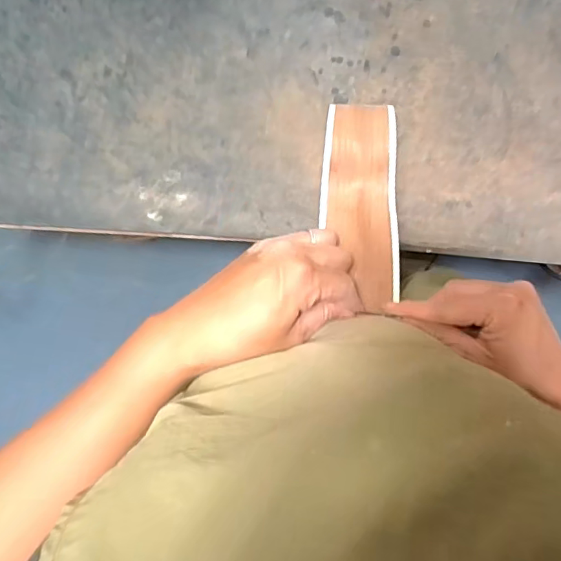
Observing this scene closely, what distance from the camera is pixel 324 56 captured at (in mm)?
551

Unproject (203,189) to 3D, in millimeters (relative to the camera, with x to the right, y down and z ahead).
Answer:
(-88, -108, 572)

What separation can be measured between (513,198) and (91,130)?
49.9 cm

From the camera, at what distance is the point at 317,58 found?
1.811ft

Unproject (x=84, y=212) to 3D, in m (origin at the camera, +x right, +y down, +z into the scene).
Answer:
(-0.226, -0.082, 0.590)

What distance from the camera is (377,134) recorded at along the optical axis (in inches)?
16.51

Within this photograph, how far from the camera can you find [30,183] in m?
0.591

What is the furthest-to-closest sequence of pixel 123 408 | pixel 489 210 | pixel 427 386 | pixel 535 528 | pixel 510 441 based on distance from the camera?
pixel 489 210, pixel 123 408, pixel 427 386, pixel 510 441, pixel 535 528

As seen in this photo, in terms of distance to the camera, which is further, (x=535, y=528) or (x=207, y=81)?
(x=207, y=81)

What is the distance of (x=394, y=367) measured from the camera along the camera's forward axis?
259mm

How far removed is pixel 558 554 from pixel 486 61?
53.5cm

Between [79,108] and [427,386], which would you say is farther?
[79,108]

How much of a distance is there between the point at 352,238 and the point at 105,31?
0.408 meters

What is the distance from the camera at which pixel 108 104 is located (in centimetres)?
58.0

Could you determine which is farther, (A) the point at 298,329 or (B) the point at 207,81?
(B) the point at 207,81

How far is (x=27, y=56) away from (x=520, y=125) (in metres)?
0.588

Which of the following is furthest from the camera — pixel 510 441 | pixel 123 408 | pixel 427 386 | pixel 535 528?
pixel 123 408

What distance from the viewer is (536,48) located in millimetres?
527

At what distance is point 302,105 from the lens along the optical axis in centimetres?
55.8

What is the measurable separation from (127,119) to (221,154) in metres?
0.119

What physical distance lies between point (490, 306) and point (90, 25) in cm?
54.9

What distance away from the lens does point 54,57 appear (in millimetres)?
582

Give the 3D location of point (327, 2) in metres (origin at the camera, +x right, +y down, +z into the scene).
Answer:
(0.056, -0.331, 0.546)
